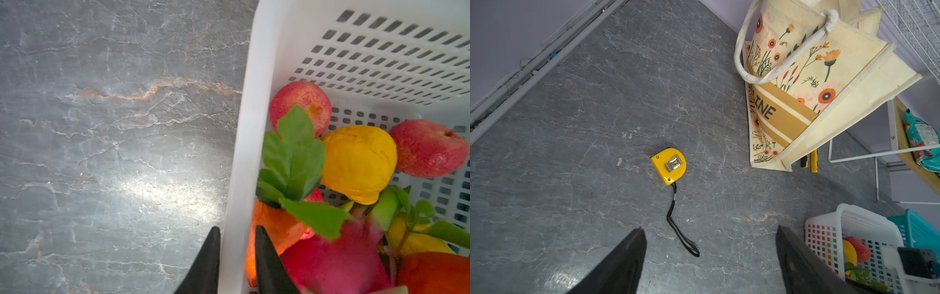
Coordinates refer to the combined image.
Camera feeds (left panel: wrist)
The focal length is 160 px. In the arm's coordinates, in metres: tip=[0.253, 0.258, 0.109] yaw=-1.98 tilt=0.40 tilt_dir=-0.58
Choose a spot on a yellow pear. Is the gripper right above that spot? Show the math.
Yellow pear: pixel (361, 162)
Spot straight below the gripper: (235, 235)
Offset right in the picture ~ 0.106 m
Offset up in the picture ~ 0.031 m
Picture right, in the arm's axes = (cos(yaw), sin(yaw)) = (cos(-1.98), sin(-1.98)) = (-0.398, -0.917)
Picture up, in the arm's axes = (-sin(yaw), cos(yaw)) = (0.917, -0.398)
Move = offset right * picture right + offset up * picture up = 0.106 * (-0.398, -0.917) + 0.031 * (0.917, -0.398) = (-0.014, -0.110) m
Goal = tip + move = (0.253, 0.258) + (-0.014, -0.110) = (0.239, 0.148) m
Length of the move = sqrt((-0.014)**2 + (-0.110)**2) = 0.111 m
Lined up (within 0.02 m)? 0.111 >= 0.02, so no
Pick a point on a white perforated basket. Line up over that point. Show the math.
White perforated basket: pixel (241, 153)
Spot straight below the gripper: (235, 235)
Offset right in the picture ~ 0.003 m
Offset up in the picture ~ 0.046 m
Picture right, in the arm's axes = (cos(yaw), sin(yaw)) = (cos(-1.98), sin(-1.98)) = (-0.398, -0.917)
Picture up, in the arm's axes = (-sin(yaw), cos(yaw)) = (0.917, -0.398)
Move = offset right * picture right + offset up * picture up = 0.003 * (-0.398, -0.917) + 0.046 * (0.917, -0.398) = (0.041, -0.021) m
Goal = tip + move = (0.253, 0.258) + (0.041, -0.021) = (0.294, 0.237) m
Length of the move = sqrt(0.041**2 + (-0.021)**2) = 0.046 m
Lined up already (within 0.02 m)? 0.046 >= 0.02, so no
